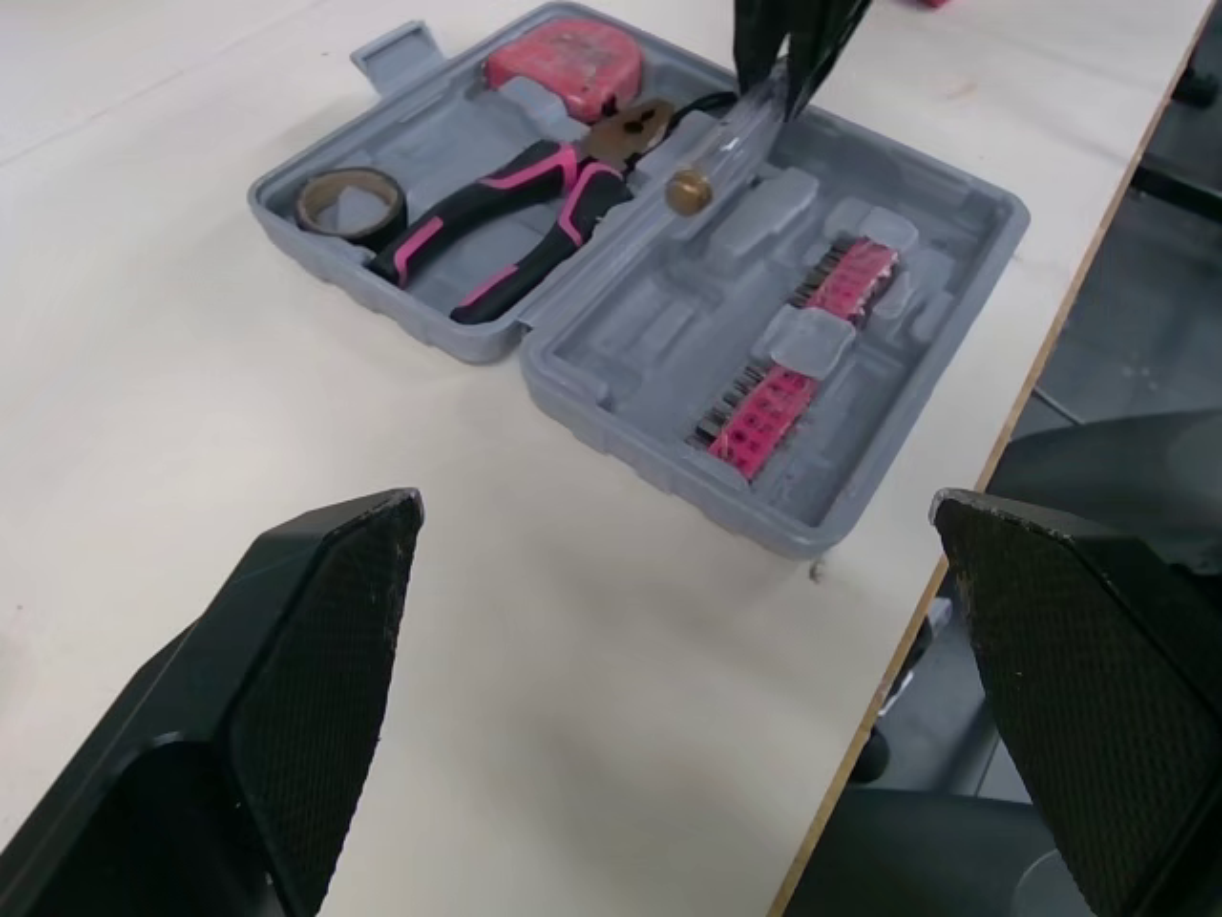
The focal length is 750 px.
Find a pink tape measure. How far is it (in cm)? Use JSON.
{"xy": [560, 56], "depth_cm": 34.4}
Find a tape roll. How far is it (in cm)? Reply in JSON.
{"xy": [358, 197], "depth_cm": 29.9}
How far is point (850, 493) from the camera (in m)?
0.23
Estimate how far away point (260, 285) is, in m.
0.28
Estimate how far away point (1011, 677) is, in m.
0.09
